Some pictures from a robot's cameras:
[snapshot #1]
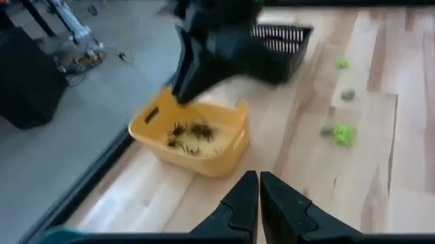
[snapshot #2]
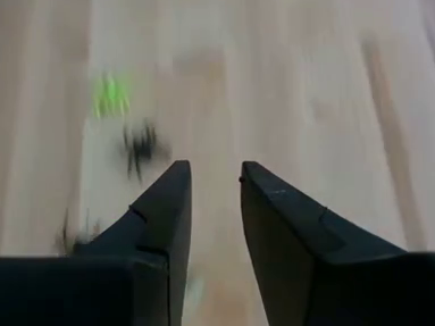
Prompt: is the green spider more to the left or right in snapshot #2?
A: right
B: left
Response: B

